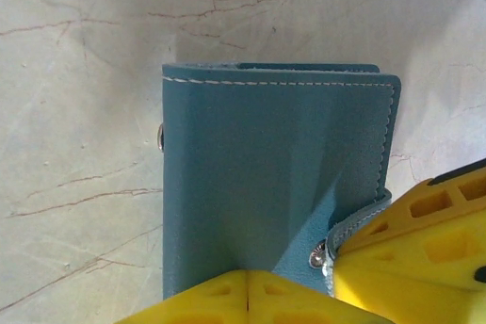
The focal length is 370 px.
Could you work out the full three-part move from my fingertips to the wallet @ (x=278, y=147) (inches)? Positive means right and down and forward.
[+0.3, -1.4, +0.4]
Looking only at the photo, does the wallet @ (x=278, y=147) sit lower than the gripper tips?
no
